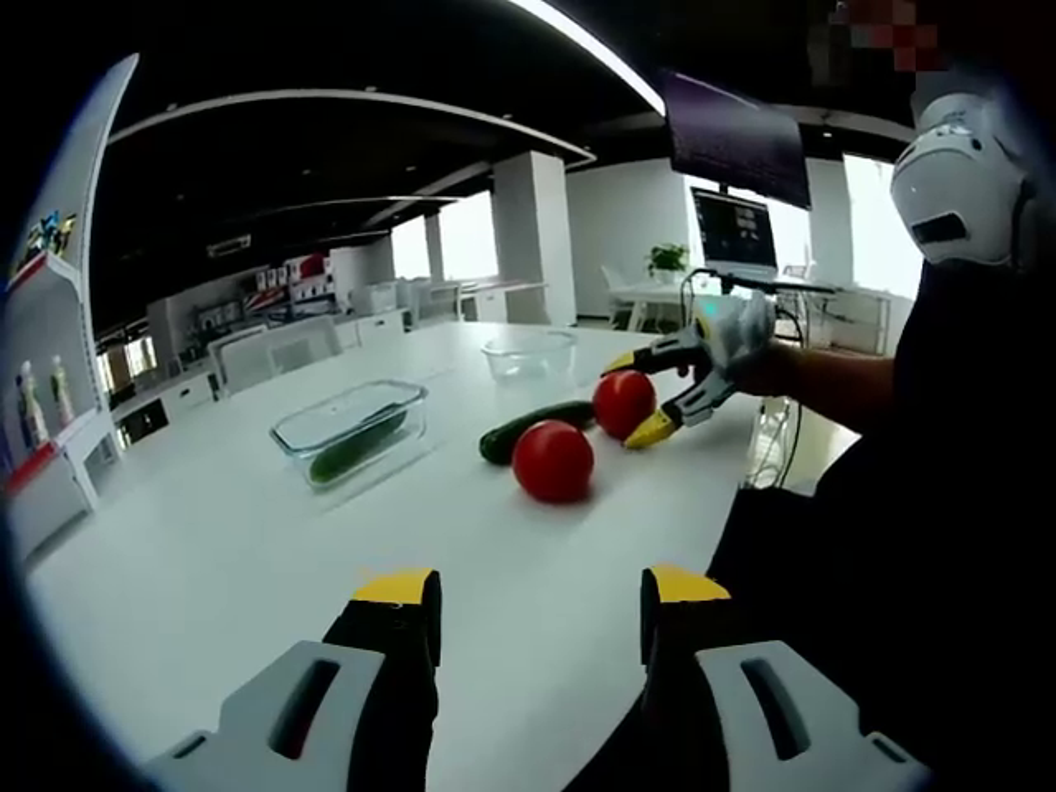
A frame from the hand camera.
- I'm wondering whether the red tomato seen at (551, 452) is less wide than 40 mm.
- no
- Tell me which of the cucumber seen at (353, 449) and the small green potted plant sits nearer to the lens.
- The cucumber, I think.
- Depth check: which is nearer the camera, the red tomato seen at (551, 452) or the monitor seen at (735, 141)?
- Should be the red tomato.
